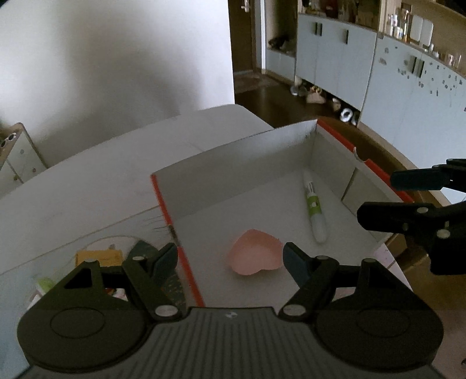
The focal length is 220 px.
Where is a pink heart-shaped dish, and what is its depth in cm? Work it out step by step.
Position in the image: (256, 256)
Edge pixels: (249, 229), (259, 271)
Size in pixels = √((259 - 249)² + (271 - 229)²) = 43 px
Physical size ≈ 5.6 cm
Depth = focal length · physical size / size in pixels = 220 · 5.6 / 43 = 28.7 cm
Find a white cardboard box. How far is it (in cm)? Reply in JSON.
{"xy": [233, 157], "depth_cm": 29.6}
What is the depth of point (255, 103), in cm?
208.1
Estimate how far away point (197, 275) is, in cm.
26.9
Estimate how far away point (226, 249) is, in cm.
29.1
